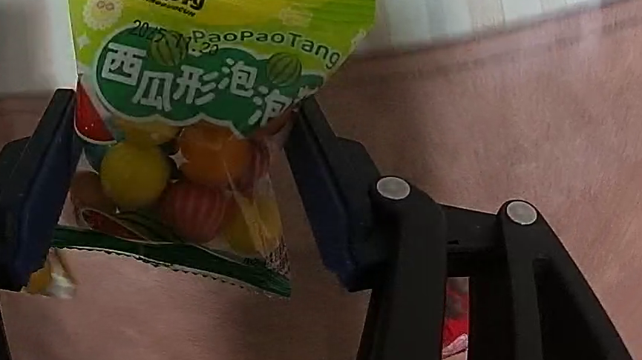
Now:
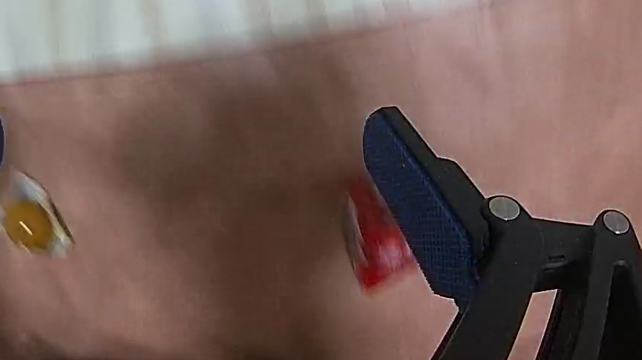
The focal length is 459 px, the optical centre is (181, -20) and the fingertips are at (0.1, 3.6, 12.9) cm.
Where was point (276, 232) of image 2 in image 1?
[307, 291]
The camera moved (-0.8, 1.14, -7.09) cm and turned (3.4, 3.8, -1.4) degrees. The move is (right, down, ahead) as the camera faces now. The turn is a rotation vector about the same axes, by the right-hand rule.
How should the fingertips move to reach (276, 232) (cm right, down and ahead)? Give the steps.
Match in image 1: (307, 291)
Lens distortion: too large to triangulate
Depth by eye ≈ 23.7 cm
Right of the camera ≈ 5.6 cm
Down from the camera ≈ 14.9 cm
Offset = (right, down, depth) − fingertips = (5.6, 14.9, 23.7) − (0.1, 3.6, 12.9) = (5.5, 11.3, 10.8) cm
Between the fingers? no
